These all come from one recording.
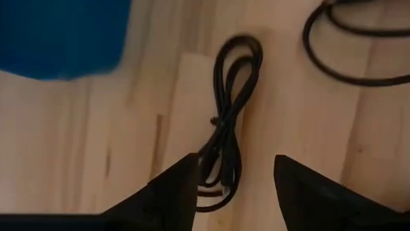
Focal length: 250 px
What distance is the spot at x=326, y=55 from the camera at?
0.180 meters.

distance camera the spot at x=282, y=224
0.197 meters.

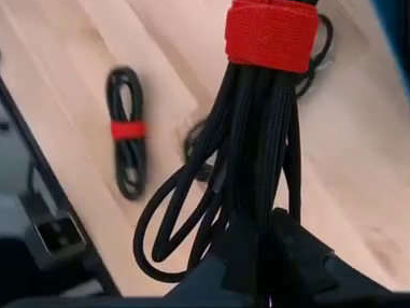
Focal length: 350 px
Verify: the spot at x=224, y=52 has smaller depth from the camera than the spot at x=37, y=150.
Yes.

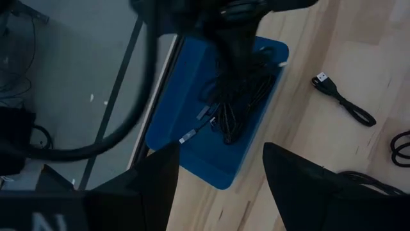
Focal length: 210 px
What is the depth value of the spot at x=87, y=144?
1.756 meters.

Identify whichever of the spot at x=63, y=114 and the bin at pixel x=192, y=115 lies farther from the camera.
The spot at x=63, y=114.

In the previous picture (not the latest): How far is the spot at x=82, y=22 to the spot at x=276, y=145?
0.364 meters.

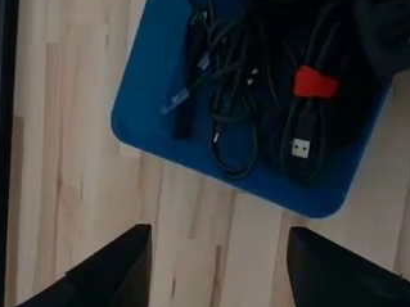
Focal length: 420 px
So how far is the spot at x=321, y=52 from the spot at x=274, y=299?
0.215 meters.

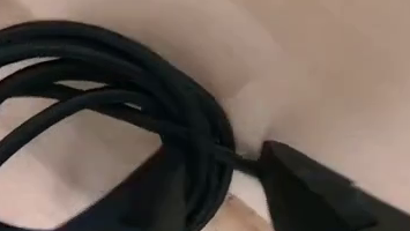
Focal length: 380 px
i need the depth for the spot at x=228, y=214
0.120 meters.

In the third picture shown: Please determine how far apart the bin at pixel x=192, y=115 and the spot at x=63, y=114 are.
1.961 meters.

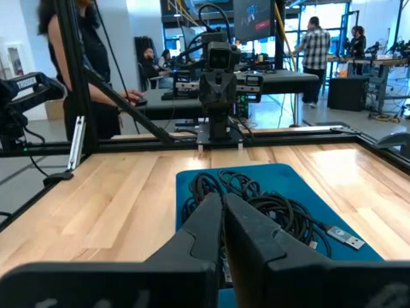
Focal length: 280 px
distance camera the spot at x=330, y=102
5.107 meters.

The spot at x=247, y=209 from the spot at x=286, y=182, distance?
0.363 meters.

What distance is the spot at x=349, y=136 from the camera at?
0.763 meters.

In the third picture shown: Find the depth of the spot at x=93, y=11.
1.926 meters.

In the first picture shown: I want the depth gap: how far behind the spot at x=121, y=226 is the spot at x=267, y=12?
0.149 meters.

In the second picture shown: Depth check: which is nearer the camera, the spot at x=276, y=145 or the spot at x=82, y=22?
The spot at x=276, y=145.

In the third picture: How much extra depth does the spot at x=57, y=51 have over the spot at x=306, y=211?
1.983 meters.

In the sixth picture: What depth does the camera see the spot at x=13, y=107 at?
0.746 meters.

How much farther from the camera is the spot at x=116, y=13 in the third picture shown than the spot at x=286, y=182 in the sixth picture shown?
1.378 meters.

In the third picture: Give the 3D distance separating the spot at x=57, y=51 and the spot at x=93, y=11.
0.566 meters.

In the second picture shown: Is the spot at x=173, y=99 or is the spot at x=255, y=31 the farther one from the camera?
The spot at x=173, y=99.

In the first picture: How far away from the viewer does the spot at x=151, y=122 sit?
0.208 meters.

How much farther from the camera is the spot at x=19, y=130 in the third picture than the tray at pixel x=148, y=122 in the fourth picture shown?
1.582 meters.

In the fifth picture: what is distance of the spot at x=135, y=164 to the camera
0.118 meters.

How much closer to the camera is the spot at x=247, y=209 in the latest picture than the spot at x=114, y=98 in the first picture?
0.123 meters.

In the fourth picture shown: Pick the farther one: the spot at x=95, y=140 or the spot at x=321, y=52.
The spot at x=95, y=140.

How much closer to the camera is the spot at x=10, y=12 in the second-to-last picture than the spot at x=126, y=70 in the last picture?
5.425 meters.

